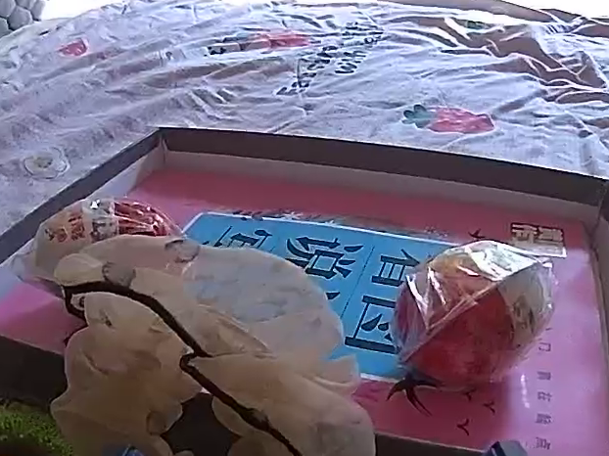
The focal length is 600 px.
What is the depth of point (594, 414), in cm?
21.0
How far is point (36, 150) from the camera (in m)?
0.419
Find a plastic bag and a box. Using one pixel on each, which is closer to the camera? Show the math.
Plastic bag: pixel (473, 305), depth ≈ 19.7 cm
Box: pixel (506, 200), depth ≈ 34.8 cm
Comparison: 19.7 < 34.8
Closer: plastic bag
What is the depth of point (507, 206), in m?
0.348
